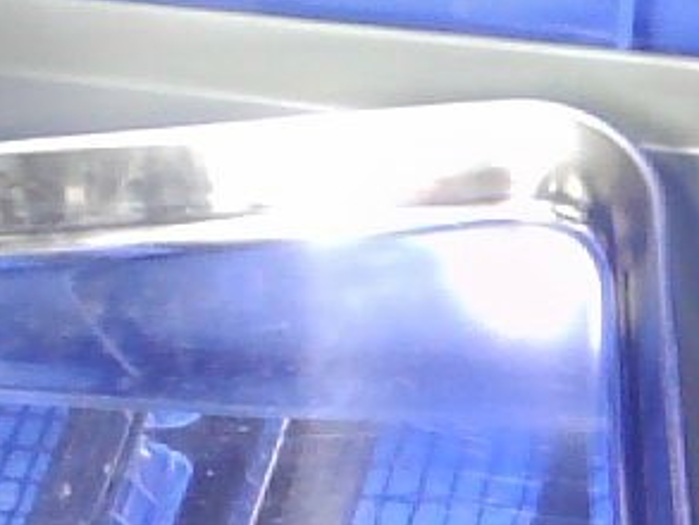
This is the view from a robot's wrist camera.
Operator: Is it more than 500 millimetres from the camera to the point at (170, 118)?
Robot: nope
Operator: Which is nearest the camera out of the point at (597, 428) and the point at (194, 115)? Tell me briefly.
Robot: the point at (597, 428)
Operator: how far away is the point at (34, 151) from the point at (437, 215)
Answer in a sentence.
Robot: I'd say 83 millimetres.
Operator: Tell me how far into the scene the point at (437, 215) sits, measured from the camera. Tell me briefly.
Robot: Estimated at 242 millimetres.
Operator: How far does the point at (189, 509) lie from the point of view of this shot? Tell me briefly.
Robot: 249 millimetres, roughly.
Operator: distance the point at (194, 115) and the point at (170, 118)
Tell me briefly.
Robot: About 6 millimetres apart.
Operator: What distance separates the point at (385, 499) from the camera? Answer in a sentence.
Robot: The point at (385, 499) sits about 239 millimetres away.
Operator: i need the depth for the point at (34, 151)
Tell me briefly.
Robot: About 250 millimetres from the camera.
